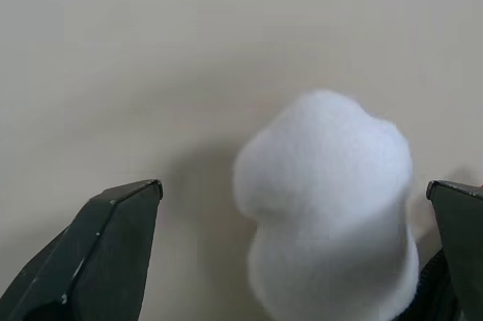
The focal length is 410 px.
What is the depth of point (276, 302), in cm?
9.4
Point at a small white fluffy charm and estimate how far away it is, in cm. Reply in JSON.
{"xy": [332, 210], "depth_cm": 8.8}
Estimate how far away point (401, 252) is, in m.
0.091
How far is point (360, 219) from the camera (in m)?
0.088
